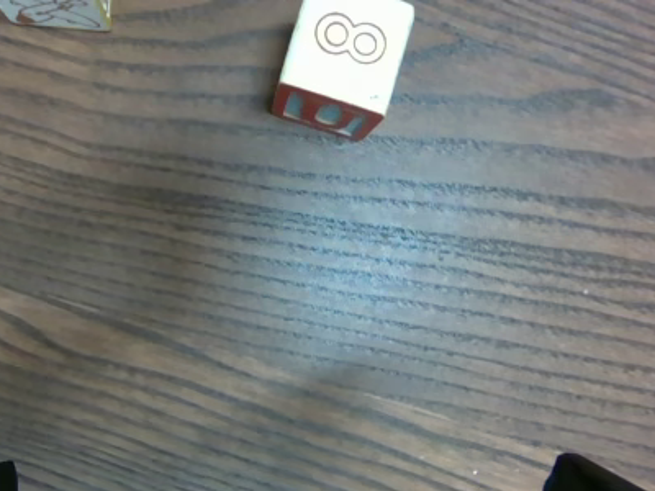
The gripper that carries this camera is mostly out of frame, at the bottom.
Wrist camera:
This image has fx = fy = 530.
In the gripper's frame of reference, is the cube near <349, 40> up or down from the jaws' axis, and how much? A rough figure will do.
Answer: The up/down offset of the cube near <349, 40> from the tool axis, in the gripper's own frame, is 0.07 metres up.
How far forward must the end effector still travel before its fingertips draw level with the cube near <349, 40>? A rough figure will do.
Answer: Ignoring sideways offset, the cube near <349, 40> is ahead of the fingertips along the gripper's pointing direction by 0.08 metres.
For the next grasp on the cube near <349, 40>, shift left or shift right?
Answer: Measured against the claw, the cube near <349, 40> lies right.
